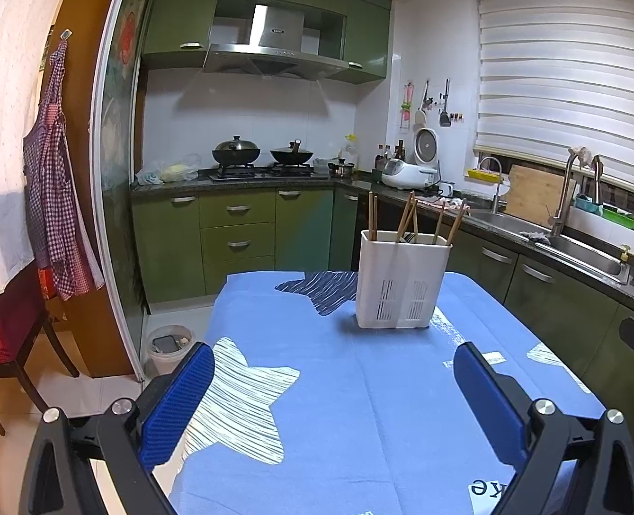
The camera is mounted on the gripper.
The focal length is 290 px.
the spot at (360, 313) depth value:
47.9cm
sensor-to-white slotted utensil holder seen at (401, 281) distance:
44.9cm
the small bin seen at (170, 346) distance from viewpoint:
119.3cm
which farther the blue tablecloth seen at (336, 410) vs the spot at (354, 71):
The spot at (354, 71)
